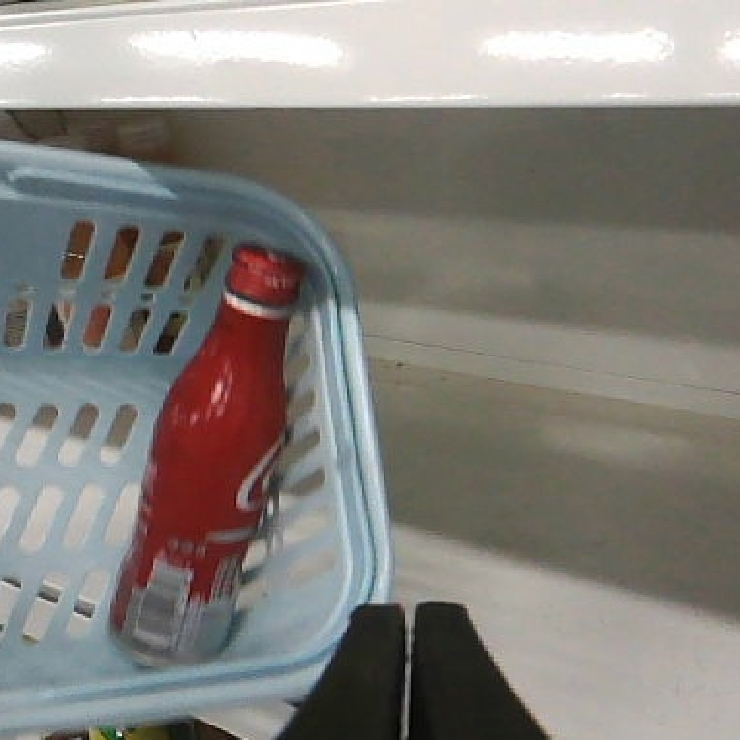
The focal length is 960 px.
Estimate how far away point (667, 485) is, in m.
0.586
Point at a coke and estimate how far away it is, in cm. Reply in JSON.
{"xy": [204, 475], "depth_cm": 38.8}
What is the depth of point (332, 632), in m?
0.259
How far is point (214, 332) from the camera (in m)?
0.381
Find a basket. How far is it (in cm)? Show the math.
Position in the image: (357, 454)
Endpoints: (92, 155), (92, 727)
Size in the image = 727 - 155 = 572 px
Physical size ≈ 18.9 cm
Depth = focal length × physical size / size in the image = 960 × 18.9 / 572 = 31.7 cm
